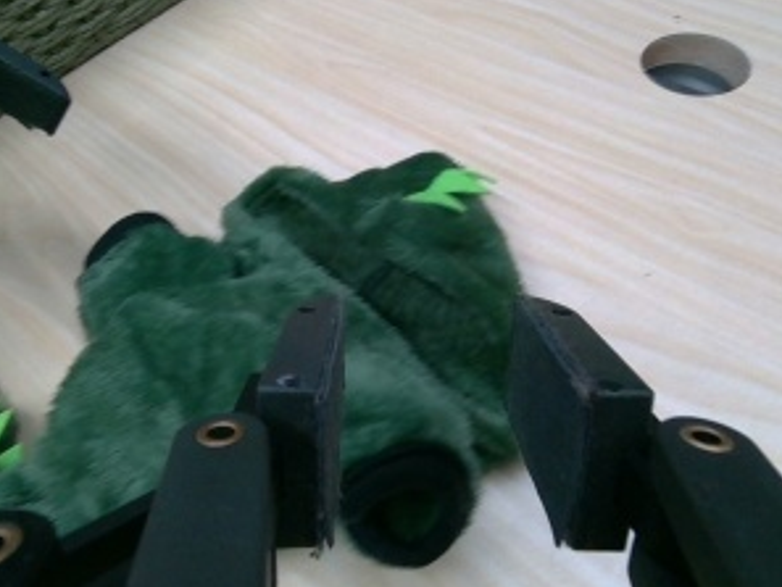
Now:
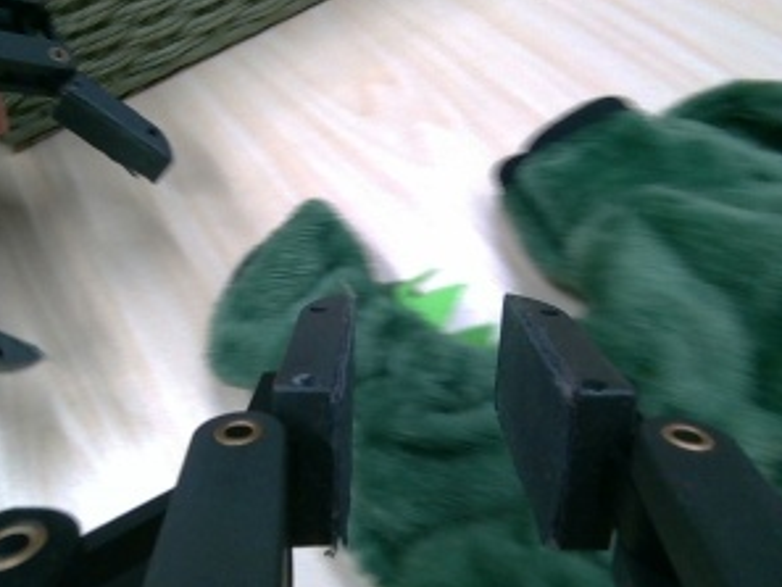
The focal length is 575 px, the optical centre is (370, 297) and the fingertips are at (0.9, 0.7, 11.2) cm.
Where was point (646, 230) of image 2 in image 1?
[127, 339]
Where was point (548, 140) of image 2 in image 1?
[92, 261]
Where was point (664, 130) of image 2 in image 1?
[179, 235]
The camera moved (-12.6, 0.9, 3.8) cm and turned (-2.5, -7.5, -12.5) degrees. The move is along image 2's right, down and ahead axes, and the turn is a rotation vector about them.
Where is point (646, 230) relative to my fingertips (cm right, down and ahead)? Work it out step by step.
Same point in image 1: (127, 339)
Lens distortion: small
Corrected for the turn = (127, 339) rotated by (2.5, 7.5, 12.5) degrees = (211, 270)
Shift in x = 211 - 646 = -435 px
Pixels from centre = 211 - 370 = -159 px
Depth = (focal length × move right - pixels from centre × move ahead) / shift = (575 × (-12.6) - (-159) × 3.8) / (-435) = (-7245 - (-604.2)) / (-435) = -6640.8 / (-435) = 15.3 cm
Right of the camera = (x - centre x) × depth / focal length = (646 - 370) × 15.3 / 575 = 7.3 cm
Down from the camera = (y - centre y) × depth / focal length = (230 - 297) × 15.3 / 575 = -1.8 cm
From the fingertips = (right, down, depth) - fingertips = (7.3, -1.8, 15.3) - (0.9, 0.7, 11.2) = (6.4, -2.5, 4.1) cm
Between the fingers? no
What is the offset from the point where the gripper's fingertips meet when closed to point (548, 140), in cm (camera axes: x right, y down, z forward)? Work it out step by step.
Same point in image 1: (92, 261)
Lens distortion: small
Corrected for the turn = (92, 261) rotated by (2.5, 7.5, 12.5) degrees = (194, 190)
Shift in x = 194 - 548 = -354 px
Pixels from centre = 194 - 370 = -176 px
Depth = (focal length × move right - pixels from centre × move ahead) / shift = (575 × (-12.6) - (-176) × 3.8) / (-354) = (-7245 - (-668.8)) / (-354) = -6576.2 / (-354) = 18.6 cm
Right of the camera = (x - centre x) × depth / focal length = (548 - 370) × 18.6 / 575 = 5.8 cm
Down from the camera = (y - centre y) × depth / focal length = (140 - 297) × 18.6 / 575 = -5.1 cm
From the fingertips = (right, down, depth) - fingertips = (5.8, -5.1, 18.6) - (0.9, 0.7, 11.2) = (4.9, -5.8, 7.4) cm
Between the fingers? no
